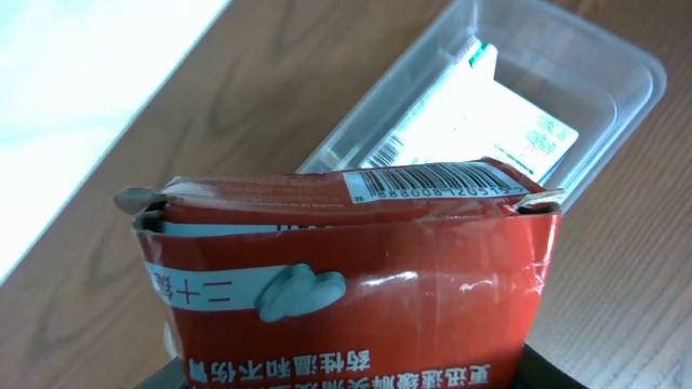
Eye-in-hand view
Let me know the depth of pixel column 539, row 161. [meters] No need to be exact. 0.26
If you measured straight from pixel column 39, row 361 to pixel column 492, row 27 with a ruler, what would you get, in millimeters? 561
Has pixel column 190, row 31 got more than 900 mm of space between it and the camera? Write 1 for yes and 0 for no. 0
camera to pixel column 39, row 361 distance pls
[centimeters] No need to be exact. 36
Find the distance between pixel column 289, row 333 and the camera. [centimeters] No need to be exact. 5
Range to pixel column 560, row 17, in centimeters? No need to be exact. 31
